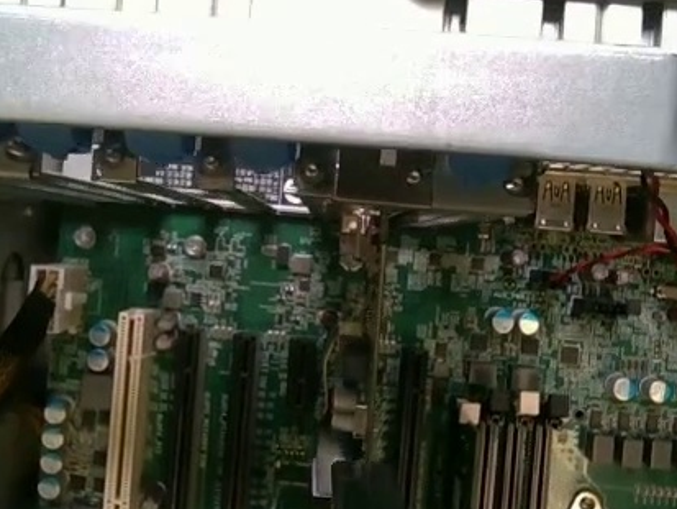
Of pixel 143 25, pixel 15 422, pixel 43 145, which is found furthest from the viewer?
pixel 15 422

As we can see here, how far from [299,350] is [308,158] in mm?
119

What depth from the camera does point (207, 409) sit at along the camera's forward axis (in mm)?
241

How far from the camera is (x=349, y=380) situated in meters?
0.18

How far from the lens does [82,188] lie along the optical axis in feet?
0.55

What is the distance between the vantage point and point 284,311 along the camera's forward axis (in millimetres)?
241

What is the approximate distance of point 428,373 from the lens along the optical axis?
241mm

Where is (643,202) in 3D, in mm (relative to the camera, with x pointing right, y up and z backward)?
(105, 18, -226)

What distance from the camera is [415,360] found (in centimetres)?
23.4

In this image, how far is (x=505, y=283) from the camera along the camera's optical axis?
0.791 ft

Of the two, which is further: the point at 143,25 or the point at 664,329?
the point at 664,329

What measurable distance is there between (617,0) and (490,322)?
0.14 m

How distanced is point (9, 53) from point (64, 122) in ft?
0.04

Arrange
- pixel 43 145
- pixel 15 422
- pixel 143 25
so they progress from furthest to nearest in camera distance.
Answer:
pixel 15 422
pixel 43 145
pixel 143 25

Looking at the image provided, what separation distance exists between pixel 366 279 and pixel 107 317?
9.8cm

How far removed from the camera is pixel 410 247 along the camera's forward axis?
0.24 m

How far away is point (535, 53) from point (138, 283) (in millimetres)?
187

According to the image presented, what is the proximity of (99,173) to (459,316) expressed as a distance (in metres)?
0.15

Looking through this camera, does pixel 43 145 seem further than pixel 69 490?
No

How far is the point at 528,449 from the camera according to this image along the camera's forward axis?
236 millimetres

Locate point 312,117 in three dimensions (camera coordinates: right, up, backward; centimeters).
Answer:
(-0.4, 1.9, -8.9)

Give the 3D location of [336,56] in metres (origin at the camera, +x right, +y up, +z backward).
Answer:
(0.000, 0.027, -0.088)

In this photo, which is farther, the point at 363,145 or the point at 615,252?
the point at 615,252
